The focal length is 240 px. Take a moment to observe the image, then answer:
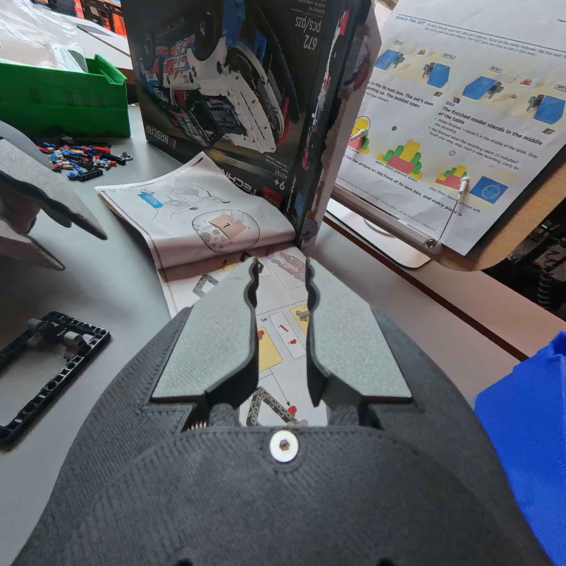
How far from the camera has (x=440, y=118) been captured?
0.317m

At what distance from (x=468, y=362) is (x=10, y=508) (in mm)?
406

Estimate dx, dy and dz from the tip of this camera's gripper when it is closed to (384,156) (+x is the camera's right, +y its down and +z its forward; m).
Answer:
(0.150, -0.173, 0.198)

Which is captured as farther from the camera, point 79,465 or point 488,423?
point 488,423

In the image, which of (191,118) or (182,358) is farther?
(191,118)

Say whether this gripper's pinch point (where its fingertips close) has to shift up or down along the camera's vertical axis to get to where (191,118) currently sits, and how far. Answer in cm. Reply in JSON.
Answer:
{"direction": "up", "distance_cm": 27.2}

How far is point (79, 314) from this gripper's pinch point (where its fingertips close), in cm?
20.6

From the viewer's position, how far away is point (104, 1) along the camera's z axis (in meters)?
3.927

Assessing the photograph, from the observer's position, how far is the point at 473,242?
30.4cm

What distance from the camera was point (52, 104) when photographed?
413 millimetres

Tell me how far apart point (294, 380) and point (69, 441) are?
0.166m

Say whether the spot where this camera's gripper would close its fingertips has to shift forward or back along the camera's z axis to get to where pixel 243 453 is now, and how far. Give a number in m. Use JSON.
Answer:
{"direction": "back", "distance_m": 0.104}

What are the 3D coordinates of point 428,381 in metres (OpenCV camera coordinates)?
(0.041, 0.028, 0.067)

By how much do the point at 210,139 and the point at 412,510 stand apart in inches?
19.35

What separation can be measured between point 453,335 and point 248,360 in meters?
0.334

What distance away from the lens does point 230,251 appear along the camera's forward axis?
11.93 inches

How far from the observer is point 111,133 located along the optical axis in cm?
49.1

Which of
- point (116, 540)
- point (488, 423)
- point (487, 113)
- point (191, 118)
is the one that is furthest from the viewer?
point (191, 118)

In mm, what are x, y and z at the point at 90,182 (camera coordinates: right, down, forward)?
(-300, -157, 370)

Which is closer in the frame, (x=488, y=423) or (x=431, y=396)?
(x=431, y=396)

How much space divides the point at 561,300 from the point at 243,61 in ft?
6.686

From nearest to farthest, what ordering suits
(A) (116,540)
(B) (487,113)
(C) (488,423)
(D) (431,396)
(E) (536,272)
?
(A) (116,540) < (D) (431,396) < (C) (488,423) < (B) (487,113) < (E) (536,272)

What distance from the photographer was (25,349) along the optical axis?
0.192 metres

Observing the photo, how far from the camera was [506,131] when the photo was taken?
28.7 cm

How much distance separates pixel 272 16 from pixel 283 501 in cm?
39.9

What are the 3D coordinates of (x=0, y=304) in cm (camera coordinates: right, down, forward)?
(-25.4, 1.9, 21.3)

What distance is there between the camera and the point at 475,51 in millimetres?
299
